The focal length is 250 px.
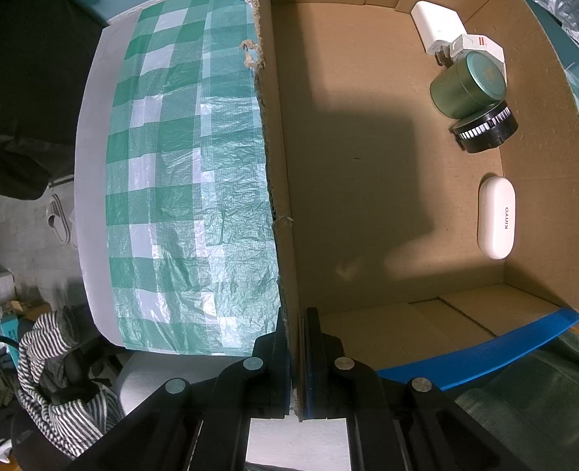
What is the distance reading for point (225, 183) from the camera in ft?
0.626

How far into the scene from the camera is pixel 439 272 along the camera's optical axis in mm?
192

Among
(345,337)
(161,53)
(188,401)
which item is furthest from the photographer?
(161,53)

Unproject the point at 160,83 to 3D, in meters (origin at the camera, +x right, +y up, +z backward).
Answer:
(-0.121, 0.144, -0.182)

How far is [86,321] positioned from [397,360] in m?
1.015

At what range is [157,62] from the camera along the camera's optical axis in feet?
0.587

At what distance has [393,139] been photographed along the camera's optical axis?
183 mm

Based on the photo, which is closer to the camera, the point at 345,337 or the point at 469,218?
the point at 345,337

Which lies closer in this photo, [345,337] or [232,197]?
[345,337]

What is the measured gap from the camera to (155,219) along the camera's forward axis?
0.194 m

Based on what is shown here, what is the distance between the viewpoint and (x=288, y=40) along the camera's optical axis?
175mm

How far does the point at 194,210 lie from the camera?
0.193 metres

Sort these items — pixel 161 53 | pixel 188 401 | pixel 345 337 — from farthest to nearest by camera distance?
pixel 161 53 > pixel 345 337 > pixel 188 401

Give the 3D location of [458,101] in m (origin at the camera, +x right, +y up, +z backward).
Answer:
(0.136, 0.112, -0.150)

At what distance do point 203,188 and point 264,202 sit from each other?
2.03 inches

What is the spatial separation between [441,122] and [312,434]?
601 millimetres

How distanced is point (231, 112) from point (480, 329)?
24.9 centimetres

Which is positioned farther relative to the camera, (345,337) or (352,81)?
(352,81)

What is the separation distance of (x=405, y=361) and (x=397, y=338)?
27 millimetres

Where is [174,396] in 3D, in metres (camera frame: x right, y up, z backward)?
(-0.035, -0.048, -0.058)

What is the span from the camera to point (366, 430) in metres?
0.047

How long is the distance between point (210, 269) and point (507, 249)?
265mm

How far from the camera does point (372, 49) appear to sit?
175 mm
